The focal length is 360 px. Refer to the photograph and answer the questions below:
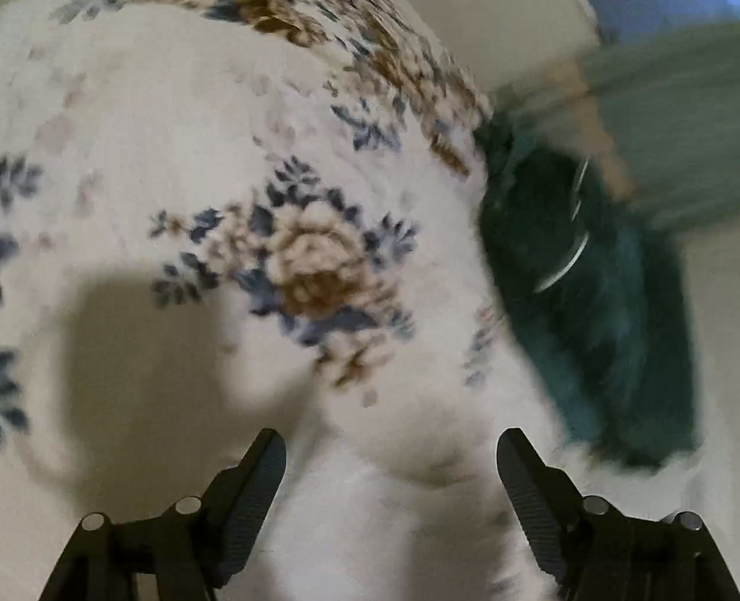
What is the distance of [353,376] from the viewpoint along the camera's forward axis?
289mm

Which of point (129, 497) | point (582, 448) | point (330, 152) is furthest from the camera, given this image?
point (582, 448)

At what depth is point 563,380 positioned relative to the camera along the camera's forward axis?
21.19 inches

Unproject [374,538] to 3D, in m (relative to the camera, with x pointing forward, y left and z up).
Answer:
(0.240, -0.002, -0.186)

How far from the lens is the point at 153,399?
0.173 metres

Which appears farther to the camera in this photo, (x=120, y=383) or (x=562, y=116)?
(x=562, y=116)

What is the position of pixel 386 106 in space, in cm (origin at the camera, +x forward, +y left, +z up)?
(44.6, -2.0, 26.8)

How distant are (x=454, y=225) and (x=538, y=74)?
2.322 ft

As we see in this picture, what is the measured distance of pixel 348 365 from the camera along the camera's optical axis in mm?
289

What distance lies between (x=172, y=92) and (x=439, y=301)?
34.5cm

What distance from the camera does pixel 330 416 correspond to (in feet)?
0.849

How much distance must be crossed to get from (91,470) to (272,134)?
29.3cm

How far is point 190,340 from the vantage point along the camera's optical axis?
202 millimetres

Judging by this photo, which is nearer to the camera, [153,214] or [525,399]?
[153,214]

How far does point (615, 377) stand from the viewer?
0.535 metres

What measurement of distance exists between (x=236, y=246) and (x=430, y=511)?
28.6 cm

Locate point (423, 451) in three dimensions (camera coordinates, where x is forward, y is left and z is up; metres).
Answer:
(0.316, -0.050, -0.142)

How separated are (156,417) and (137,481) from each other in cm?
3.9

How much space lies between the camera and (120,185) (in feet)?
0.602

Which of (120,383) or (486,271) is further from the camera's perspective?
(486,271)

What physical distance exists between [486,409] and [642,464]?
624mm

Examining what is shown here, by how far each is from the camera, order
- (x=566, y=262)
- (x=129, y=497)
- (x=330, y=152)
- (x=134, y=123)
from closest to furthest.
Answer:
1. (x=129, y=497)
2. (x=134, y=123)
3. (x=330, y=152)
4. (x=566, y=262)

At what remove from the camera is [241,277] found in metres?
0.244
